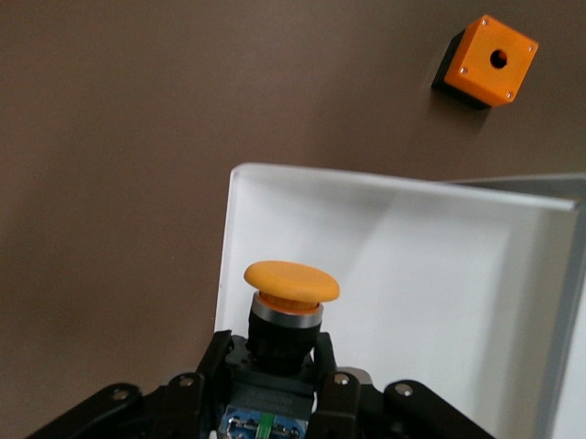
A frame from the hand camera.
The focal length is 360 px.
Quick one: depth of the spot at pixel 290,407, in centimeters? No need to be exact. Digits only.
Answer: 14
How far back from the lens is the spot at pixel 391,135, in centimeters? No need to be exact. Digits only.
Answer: 46
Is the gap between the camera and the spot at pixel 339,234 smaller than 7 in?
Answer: no
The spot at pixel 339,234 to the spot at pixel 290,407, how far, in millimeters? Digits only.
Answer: 141
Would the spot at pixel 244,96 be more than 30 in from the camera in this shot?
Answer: no
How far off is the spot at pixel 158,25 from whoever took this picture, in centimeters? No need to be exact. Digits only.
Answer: 41
